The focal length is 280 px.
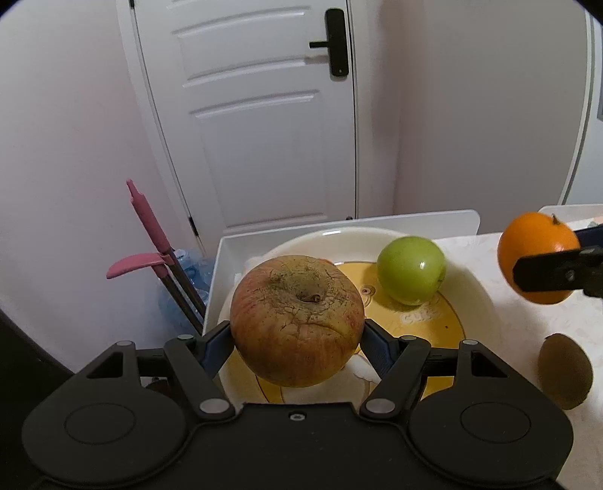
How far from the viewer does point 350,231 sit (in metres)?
0.249

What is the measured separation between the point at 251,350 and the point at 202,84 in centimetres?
104.6

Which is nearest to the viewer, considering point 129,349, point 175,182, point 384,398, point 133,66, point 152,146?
point 384,398

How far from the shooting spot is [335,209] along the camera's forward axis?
127.4cm

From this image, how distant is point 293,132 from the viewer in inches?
39.78

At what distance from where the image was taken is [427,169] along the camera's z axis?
88.3 centimetres

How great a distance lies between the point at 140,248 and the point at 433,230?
35.83 inches

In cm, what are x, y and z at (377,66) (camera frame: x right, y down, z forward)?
(29.1, -72.6, 83.4)

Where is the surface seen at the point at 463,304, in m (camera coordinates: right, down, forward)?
(0.131, 0.035, 0.194)

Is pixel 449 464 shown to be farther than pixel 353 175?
No

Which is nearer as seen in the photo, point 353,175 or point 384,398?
point 384,398

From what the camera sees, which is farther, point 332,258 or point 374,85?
point 374,85

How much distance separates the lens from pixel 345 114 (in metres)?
0.970

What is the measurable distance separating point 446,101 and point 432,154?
0.686 feet

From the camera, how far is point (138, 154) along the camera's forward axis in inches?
33.91

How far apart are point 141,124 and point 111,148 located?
0.249 meters

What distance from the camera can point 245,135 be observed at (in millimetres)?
998

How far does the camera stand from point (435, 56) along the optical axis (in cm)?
60.0

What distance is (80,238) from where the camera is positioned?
54.9 centimetres

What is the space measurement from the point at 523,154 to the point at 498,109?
125 mm

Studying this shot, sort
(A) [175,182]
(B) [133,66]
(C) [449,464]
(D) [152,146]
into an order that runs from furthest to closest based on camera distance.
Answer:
(A) [175,182] > (D) [152,146] > (B) [133,66] > (C) [449,464]

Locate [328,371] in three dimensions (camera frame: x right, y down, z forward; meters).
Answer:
(0.014, 0.051, 0.122)

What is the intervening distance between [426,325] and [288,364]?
0.441ft
